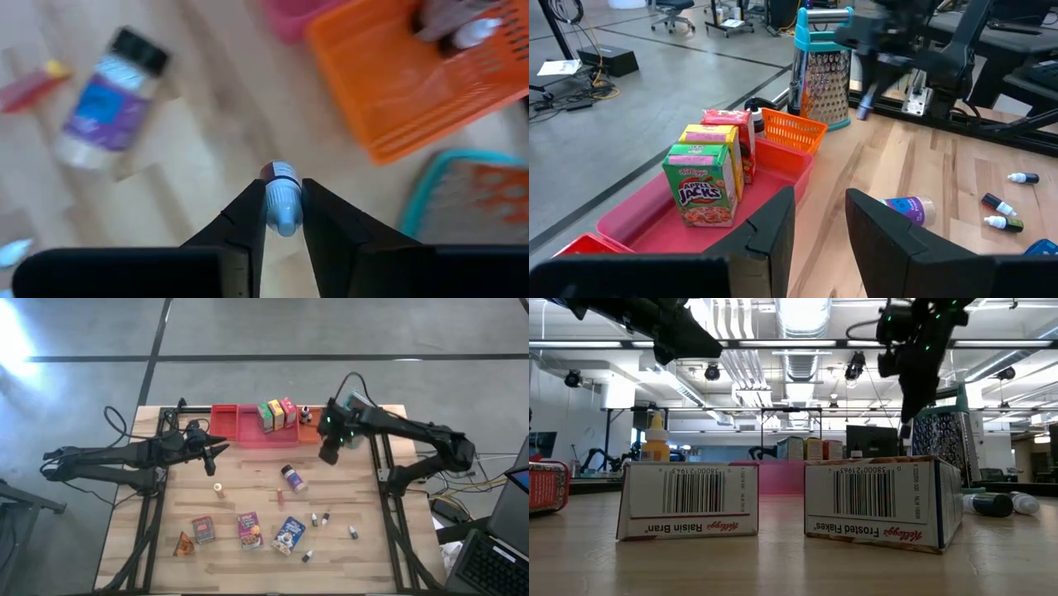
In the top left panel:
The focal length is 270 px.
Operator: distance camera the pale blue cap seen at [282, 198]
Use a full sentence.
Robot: The pale blue cap seen at [282, 198] sits 99 millimeters from the camera.
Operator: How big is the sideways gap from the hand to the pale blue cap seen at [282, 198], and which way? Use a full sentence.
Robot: The off-center distance of the pale blue cap seen at [282, 198] from the gripper centerline is 3 millimeters to the left.
